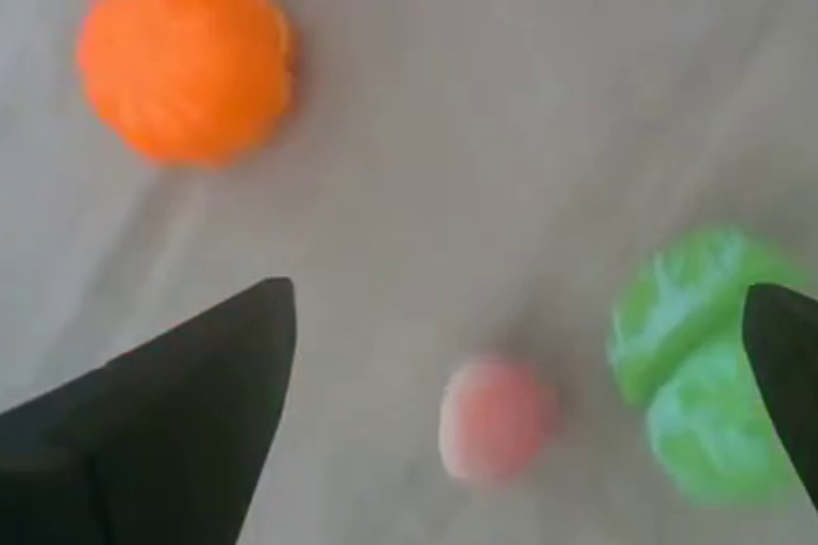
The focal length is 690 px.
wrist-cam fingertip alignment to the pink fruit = 0.3 cm to the left, 5.1 cm down
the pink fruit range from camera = 16.5 cm
